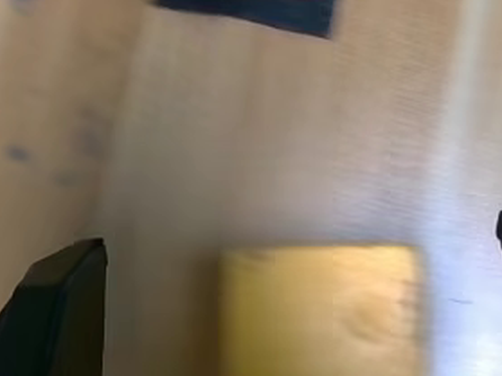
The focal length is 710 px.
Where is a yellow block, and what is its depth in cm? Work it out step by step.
Position in the image: (322, 366)
Endpoints: (224, 352), (422, 346)
Apparent span = √((422 − 224)² + (352 − 346)²) = 198 px
Real span ≈ 3.9 cm
Depth = focal length × real span ÷ apparent span = 710 × 3.9 ÷ 198 = 14.0 cm
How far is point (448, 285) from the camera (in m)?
0.177
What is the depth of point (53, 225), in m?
0.185
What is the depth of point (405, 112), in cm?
18.2
